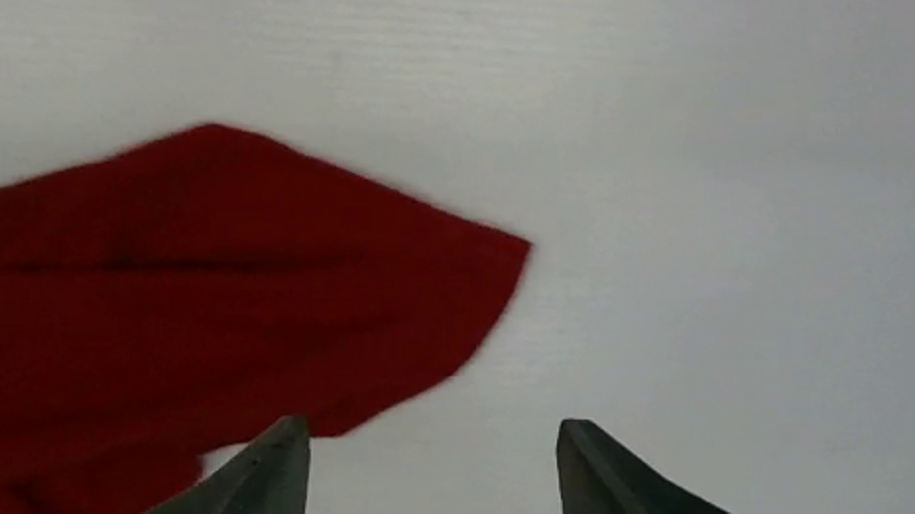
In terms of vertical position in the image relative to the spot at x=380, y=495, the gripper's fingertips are further up.
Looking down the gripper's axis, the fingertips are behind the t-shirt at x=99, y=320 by 5.5 in.
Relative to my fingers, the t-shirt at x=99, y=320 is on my left.
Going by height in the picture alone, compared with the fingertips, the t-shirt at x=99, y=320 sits higher.
